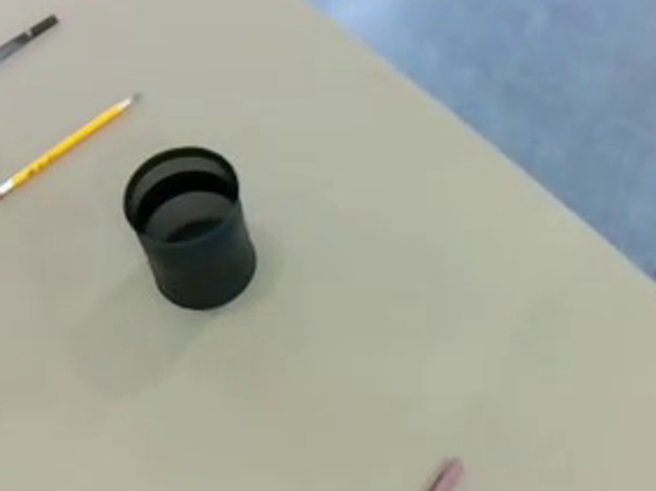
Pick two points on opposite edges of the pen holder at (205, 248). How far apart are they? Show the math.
Physical size ≈ 12.1 cm
Edges: (170, 152), (207, 310)
Size in the image = sqrt((207 - 170)^2 + (310 - 152)^2) = 162 px
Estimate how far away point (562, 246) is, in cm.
64.6
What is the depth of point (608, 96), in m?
1.913
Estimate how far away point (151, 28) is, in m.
0.782
